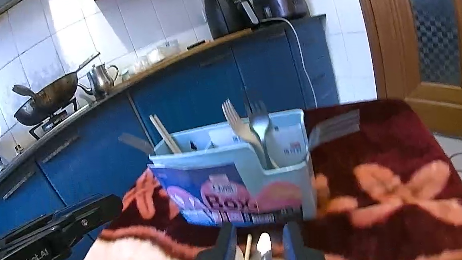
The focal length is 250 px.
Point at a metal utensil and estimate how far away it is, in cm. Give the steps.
Position in the image: (242, 130)
Edges: (222, 104), (266, 161)
Size in pixels = sqrt((266 - 222)^2 + (161 - 104)^2) = 72 px
Actual size: about 8.5 cm
Distance = focal length * actual size / size in pixels = 250 * 8.5 / 72 = 29.5 cm
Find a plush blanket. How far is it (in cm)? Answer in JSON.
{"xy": [396, 218], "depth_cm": 23.2}
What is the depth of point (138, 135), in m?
0.756
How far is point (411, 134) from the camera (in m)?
0.347
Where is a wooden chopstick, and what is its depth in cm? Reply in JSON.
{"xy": [249, 242], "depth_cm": 27.0}
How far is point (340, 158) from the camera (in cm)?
35.9
